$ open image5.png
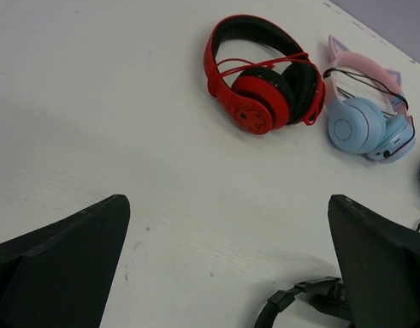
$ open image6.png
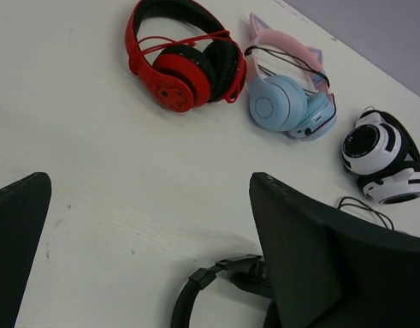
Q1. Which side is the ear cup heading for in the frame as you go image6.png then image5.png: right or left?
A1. Right.

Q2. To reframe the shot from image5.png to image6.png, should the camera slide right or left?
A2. Right.

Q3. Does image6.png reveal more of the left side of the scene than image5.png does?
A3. No.

